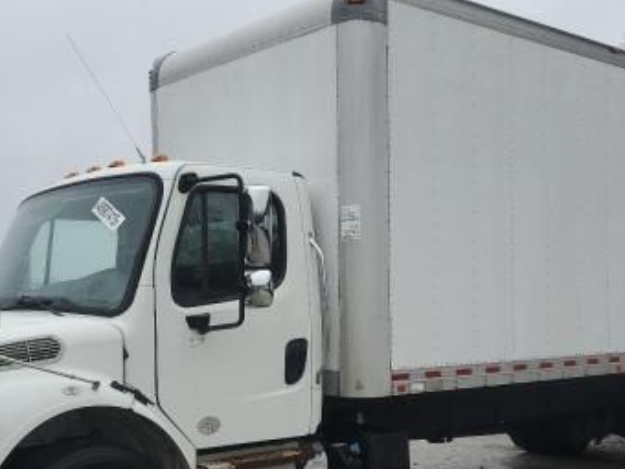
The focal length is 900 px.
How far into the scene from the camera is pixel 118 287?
4.91 m

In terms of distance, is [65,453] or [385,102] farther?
[385,102]

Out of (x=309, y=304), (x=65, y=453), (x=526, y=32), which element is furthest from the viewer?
(x=526, y=32)

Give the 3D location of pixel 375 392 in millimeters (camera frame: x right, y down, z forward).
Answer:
(394, 984, 5551)

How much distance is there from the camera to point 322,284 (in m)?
5.68

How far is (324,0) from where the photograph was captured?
5821 mm

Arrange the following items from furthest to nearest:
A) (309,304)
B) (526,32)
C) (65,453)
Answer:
(526,32) → (309,304) → (65,453)

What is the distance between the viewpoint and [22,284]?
5333 mm

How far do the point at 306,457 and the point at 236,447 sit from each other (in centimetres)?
48

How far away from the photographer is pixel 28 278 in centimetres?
534

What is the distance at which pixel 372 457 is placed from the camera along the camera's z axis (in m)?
5.87

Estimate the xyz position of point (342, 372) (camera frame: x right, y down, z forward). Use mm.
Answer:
(191, 868, 5622)

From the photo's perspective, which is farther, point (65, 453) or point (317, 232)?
point (317, 232)

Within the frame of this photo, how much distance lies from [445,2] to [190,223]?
243cm

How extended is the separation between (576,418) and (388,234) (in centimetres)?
387

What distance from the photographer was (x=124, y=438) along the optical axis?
4.96 m

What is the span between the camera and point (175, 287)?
498cm

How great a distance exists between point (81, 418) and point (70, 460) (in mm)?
403

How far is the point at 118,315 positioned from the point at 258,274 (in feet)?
2.62

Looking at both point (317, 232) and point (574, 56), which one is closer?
point (317, 232)

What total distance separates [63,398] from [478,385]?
3007mm

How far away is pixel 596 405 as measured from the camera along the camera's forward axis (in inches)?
310

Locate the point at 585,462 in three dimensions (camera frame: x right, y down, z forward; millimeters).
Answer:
(3133, 2614, 10180)
